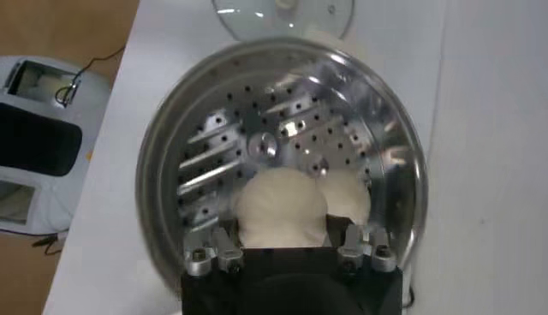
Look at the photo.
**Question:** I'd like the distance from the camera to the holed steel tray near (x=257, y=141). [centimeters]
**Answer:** 35.6

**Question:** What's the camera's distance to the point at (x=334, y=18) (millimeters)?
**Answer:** 559

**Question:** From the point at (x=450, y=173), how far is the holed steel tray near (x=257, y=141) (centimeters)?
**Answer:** 41.7

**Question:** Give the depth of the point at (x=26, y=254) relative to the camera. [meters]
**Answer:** 1.056

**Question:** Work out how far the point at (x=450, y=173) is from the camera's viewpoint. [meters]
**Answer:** 0.549

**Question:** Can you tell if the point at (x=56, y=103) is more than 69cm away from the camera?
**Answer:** yes

